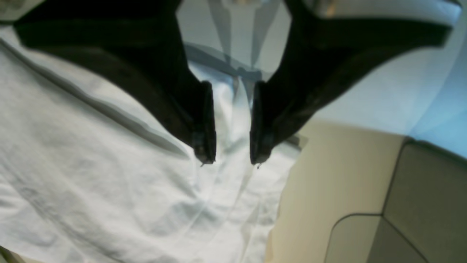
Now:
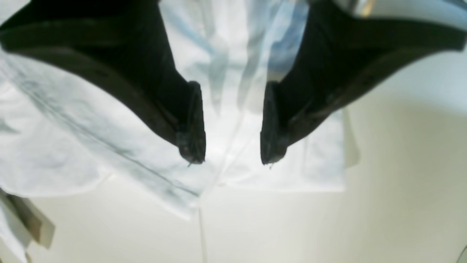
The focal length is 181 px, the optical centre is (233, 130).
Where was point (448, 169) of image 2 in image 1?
[308, 158]
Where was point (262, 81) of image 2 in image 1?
hidden
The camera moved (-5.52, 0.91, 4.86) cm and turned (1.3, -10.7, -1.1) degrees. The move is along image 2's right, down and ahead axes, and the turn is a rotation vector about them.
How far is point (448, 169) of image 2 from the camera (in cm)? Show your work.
Same point in image 1: (308, 158)
Lens distortion: too large to triangulate
Depth by eye ≈ 17.1 cm
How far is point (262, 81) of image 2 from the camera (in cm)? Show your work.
Same point in image 1: hidden, so can't triangulate
Depth by eye ≈ 16.6 cm
